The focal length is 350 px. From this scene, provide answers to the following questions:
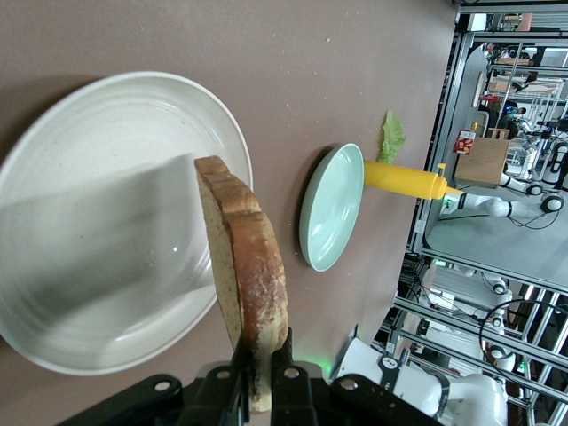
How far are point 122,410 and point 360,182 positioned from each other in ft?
1.866

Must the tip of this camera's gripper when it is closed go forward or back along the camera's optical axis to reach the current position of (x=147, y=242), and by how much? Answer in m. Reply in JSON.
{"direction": "forward", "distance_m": 0.085}

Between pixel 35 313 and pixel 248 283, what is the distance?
0.502 ft

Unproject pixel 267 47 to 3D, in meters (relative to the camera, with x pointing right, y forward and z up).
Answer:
(-0.019, 0.337, 0.167)

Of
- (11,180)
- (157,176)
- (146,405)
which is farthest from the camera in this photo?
(157,176)

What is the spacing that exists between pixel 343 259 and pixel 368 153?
226 millimetres

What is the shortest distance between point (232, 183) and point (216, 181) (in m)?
0.012

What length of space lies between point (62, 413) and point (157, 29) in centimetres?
27.2

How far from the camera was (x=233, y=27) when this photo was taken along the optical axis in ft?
0.955

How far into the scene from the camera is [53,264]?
0.639ft

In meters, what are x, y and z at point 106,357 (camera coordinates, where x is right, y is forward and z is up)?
(-0.125, 0.236, -0.097)

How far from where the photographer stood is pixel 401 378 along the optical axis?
84.0 centimetres

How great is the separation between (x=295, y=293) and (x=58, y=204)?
1.321ft

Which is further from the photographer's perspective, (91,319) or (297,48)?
(297,48)

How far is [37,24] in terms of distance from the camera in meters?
0.173

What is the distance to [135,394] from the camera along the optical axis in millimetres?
105

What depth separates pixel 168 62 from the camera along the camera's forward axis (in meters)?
0.243

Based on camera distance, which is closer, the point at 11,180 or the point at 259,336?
the point at 259,336

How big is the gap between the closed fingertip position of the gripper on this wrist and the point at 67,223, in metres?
0.133

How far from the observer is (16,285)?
0.181 m

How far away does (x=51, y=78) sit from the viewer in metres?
0.184

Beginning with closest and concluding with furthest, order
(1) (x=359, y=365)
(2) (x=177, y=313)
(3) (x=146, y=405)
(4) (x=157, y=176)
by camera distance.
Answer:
(3) (x=146, y=405) < (4) (x=157, y=176) < (2) (x=177, y=313) < (1) (x=359, y=365)

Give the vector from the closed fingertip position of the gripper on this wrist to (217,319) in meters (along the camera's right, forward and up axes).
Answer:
(-0.065, 0.212, -0.050)

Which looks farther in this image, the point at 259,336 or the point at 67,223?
the point at 67,223

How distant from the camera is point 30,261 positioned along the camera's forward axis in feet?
0.602

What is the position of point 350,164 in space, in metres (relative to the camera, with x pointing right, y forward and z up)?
(0.106, 0.577, 0.087)

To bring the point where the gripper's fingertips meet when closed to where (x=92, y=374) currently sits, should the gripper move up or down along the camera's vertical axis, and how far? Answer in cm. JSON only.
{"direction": "down", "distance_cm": 4.0}
